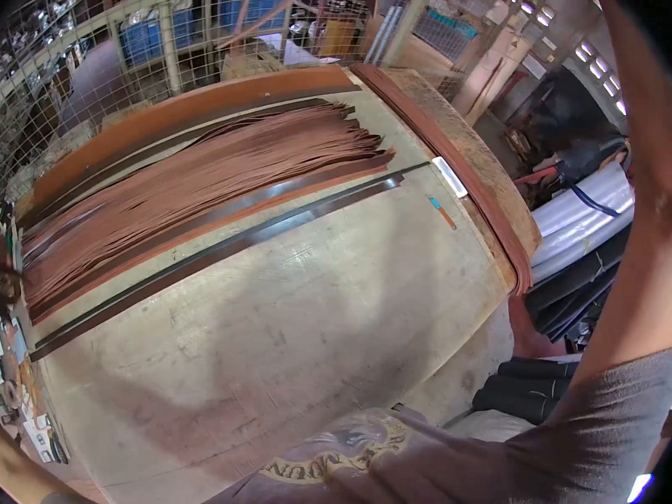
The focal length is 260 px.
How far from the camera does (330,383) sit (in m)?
0.541

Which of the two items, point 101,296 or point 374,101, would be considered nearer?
point 101,296

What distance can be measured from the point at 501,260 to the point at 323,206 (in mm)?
718

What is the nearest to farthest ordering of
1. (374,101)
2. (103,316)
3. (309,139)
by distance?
(103,316), (309,139), (374,101)

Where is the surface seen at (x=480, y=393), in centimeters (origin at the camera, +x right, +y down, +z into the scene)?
(116.4, 109.1, 157.6)

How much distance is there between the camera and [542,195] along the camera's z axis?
71.79 inches

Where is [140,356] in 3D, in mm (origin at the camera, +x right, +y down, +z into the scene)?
(-440, 236, 426)

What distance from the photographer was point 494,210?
96.3cm

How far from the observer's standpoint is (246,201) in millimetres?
633

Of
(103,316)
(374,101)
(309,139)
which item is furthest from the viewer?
(374,101)

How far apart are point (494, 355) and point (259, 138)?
205.4 centimetres

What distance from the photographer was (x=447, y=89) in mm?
1797

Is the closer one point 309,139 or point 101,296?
point 101,296

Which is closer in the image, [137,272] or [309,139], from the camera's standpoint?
[137,272]

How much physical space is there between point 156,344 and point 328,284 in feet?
1.441

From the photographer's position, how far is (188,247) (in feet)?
1.822

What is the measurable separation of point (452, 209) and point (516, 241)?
40.5 centimetres

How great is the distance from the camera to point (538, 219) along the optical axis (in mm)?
1684

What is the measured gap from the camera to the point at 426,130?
99.3cm

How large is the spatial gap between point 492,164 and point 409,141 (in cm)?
54.8

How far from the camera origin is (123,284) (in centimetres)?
47.2

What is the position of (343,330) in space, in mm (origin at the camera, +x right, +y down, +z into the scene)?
(21, 186, 597)

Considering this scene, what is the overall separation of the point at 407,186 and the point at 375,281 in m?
0.360
